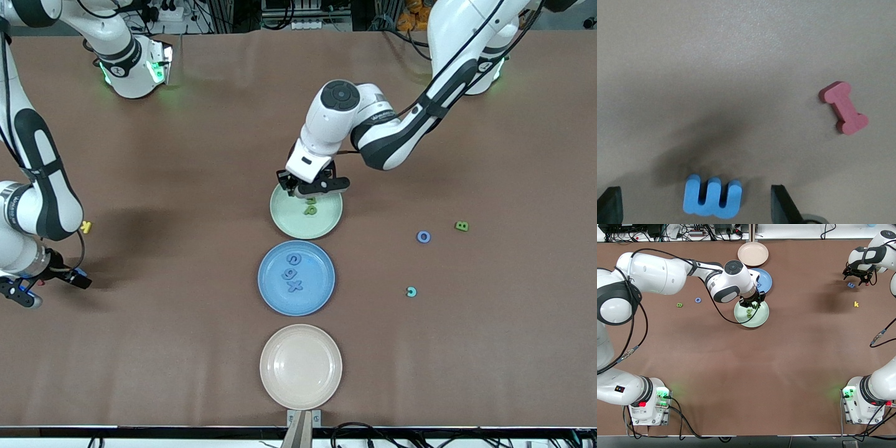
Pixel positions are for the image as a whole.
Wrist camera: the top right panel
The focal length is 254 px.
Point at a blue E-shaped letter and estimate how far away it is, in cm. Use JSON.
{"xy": [713, 196], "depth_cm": 16.0}
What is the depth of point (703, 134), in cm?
16.1
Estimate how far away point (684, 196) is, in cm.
16.0
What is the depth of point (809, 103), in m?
0.158
